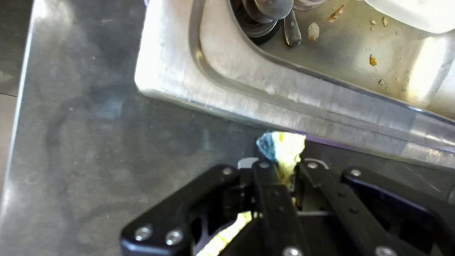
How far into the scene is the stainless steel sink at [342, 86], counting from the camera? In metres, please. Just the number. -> 0.19
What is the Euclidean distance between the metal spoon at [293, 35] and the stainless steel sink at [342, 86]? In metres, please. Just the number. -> 0.14
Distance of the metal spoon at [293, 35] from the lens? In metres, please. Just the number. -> 0.31
